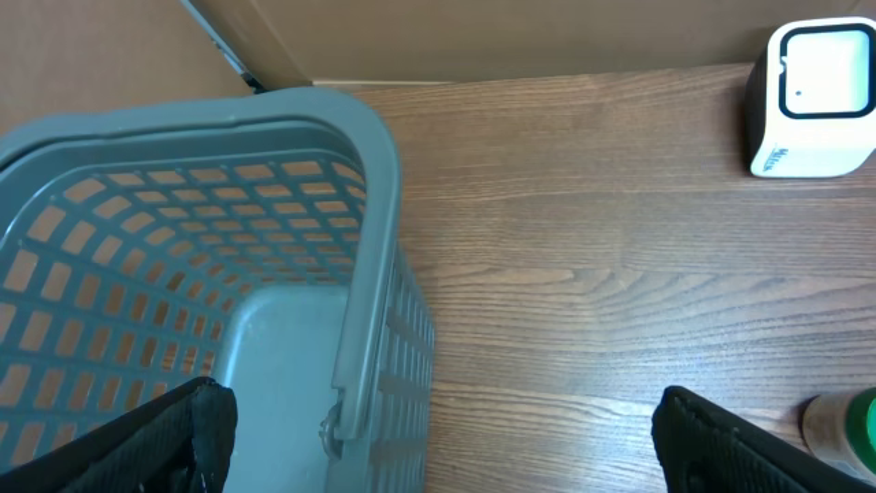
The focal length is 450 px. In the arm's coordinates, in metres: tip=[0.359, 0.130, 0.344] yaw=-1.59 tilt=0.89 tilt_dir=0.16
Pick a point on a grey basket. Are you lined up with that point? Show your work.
Grey basket: at (201, 259)
Spot straight below the gripper: (518, 436)
Gap right in the image ≈ -0.281 m
Gap up in the image ≈ 0.151 m
Image right, in the arm's axes = (cos(yaw), sin(yaw)) = (cos(-1.59), sin(-1.59)) = (-0.019, -1.000)
Image up, in the arm's axes = (-sin(yaw), cos(yaw)) = (1.000, -0.019)
Move = gap right × image right + gap up × image up = -0.281 × (-0.019, -1.000) + 0.151 × (1.000, -0.019) = (0.156, 0.278) m
Goal = tip + move = (0.359, 0.130) + (0.156, 0.278) = (0.515, 0.408) m
Distance to move = √(0.156² + 0.278²) = 0.319 m
Lined up (within 0.02 m)? 0.319 ≥ 0.02, so no
